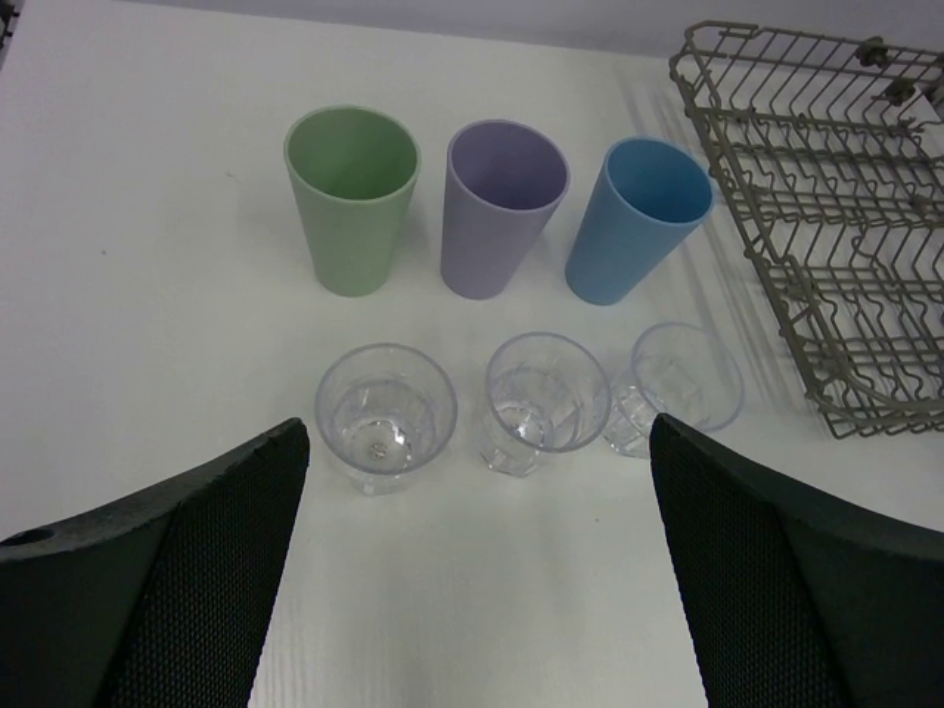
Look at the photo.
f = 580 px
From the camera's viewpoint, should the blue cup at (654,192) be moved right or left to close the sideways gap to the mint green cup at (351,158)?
left
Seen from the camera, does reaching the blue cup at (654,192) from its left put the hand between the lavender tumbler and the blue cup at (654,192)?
yes
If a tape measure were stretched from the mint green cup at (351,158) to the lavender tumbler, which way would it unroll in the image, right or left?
right
